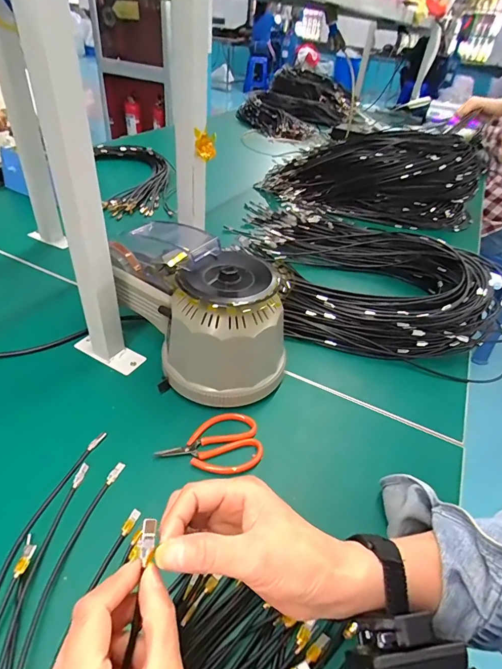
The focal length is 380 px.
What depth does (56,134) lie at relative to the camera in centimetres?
33.4

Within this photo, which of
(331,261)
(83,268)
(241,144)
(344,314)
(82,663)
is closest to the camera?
(82,663)

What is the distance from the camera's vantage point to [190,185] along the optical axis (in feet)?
1.72

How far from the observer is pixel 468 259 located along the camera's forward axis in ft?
2.14

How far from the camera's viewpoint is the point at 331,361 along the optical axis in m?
0.58

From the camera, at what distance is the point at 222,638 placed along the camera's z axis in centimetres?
28.7

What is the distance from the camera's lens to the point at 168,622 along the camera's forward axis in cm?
19.6

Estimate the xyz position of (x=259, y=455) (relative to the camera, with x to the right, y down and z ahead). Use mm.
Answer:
(10, 133, 417)

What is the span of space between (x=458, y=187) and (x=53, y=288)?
37.96 inches

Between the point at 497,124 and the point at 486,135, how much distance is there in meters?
0.12

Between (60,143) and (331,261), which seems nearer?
(60,143)

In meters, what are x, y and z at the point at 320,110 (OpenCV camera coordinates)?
(0.351, -1.139, 1.922)

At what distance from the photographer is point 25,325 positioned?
25.09 inches

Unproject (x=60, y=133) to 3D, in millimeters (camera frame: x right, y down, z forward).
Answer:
(-167, -177, 332)

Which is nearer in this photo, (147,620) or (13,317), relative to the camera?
(147,620)

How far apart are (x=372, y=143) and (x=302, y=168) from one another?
198mm

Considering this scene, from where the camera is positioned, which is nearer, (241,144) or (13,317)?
(13,317)

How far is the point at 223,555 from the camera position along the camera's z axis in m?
0.21

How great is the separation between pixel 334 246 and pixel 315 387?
41.9 centimetres

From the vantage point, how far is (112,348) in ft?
1.62

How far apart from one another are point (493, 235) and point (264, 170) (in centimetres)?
90.8

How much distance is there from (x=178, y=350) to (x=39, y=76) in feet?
0.98

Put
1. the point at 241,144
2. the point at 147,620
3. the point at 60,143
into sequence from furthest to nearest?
the point at 241,144 > the point at 60,143 > the point at 147,620
